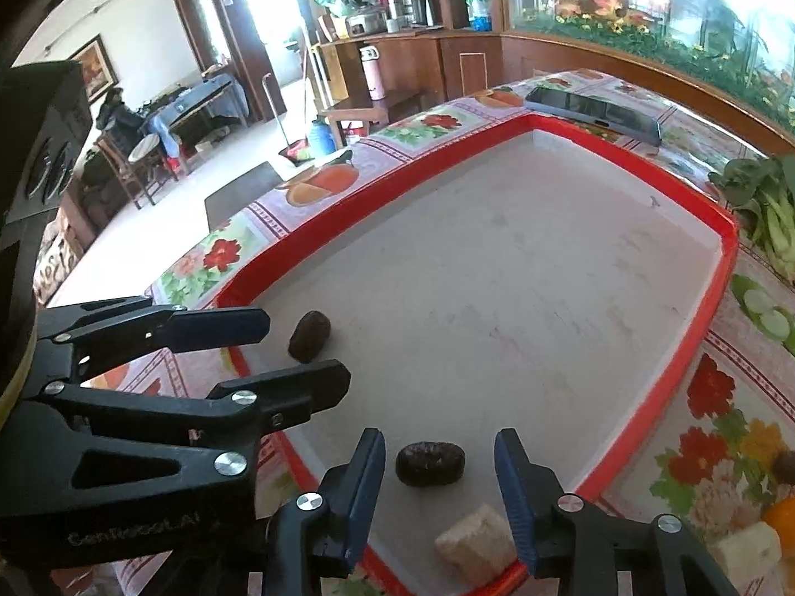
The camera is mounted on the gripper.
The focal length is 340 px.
length of the dark round fruit at pixel (x=427, y=461) (cm): 2.7
the dark round fruit at pixel (x=427, y=461) range from camera (cm): 12.7
